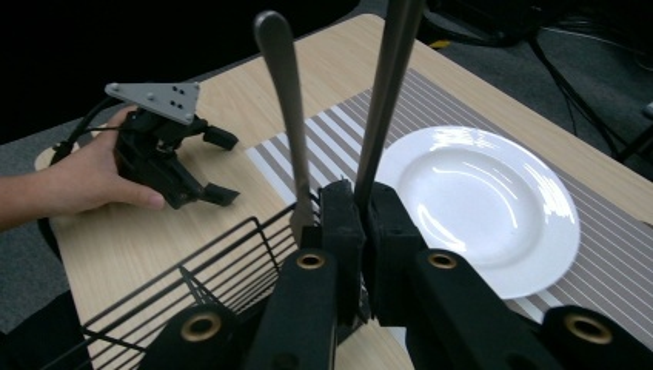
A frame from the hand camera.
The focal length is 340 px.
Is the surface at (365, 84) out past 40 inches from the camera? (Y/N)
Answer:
N
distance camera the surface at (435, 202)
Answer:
15.1 inches
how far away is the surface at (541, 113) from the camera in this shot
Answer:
53.4 inches
